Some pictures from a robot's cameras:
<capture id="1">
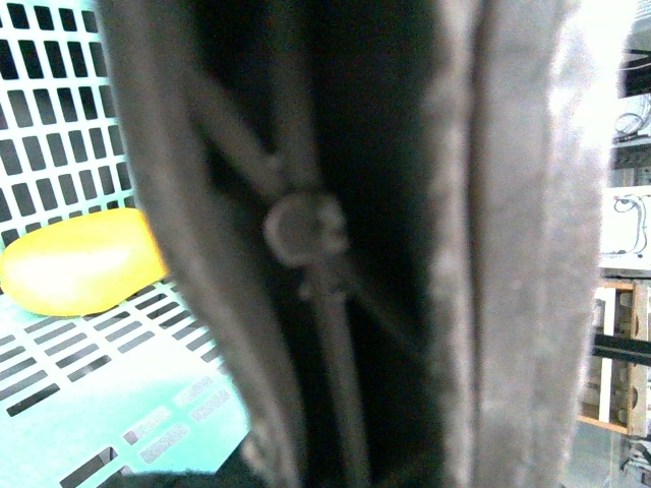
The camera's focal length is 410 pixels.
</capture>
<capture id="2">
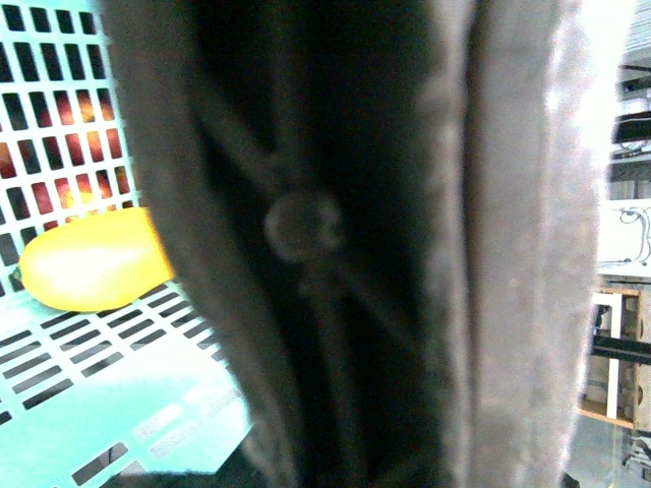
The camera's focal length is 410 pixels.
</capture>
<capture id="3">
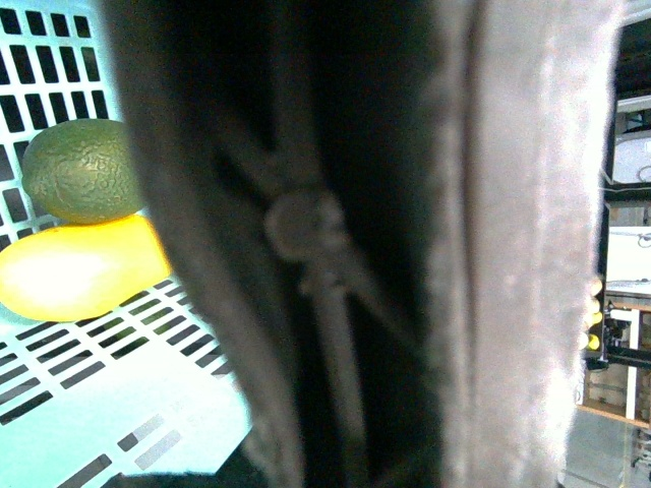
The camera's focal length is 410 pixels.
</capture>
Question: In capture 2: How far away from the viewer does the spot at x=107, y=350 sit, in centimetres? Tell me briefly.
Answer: Estimated at 23.9 centimetres.

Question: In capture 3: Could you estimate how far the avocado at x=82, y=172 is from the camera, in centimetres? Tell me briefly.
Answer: I'd say 22.4 centimetres.

